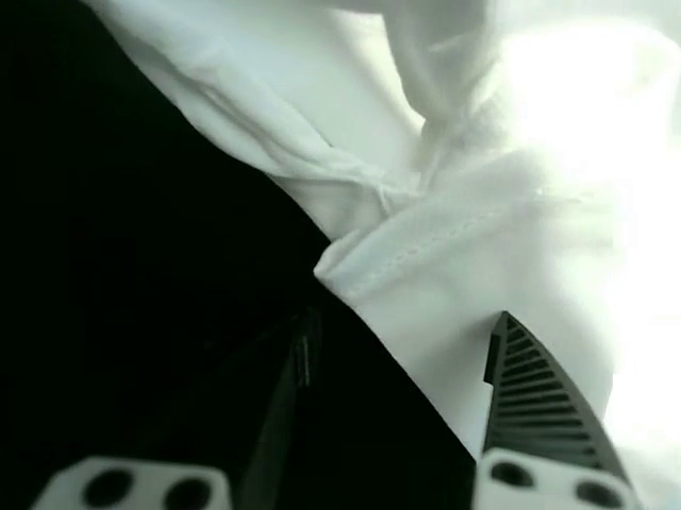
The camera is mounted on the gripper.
Point x=221, y=36 lies at roughly 12 cm from the camera.
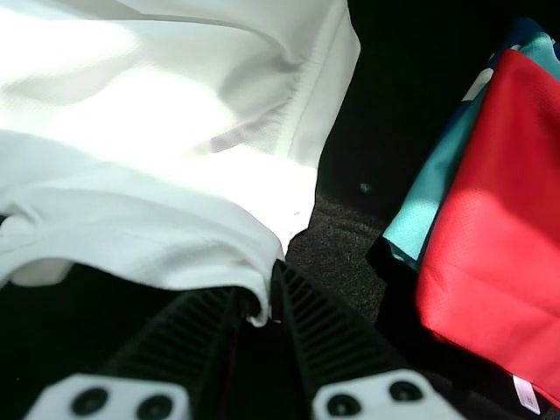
Point x=45, y=398 lies at roughly 7 cm from the camera.
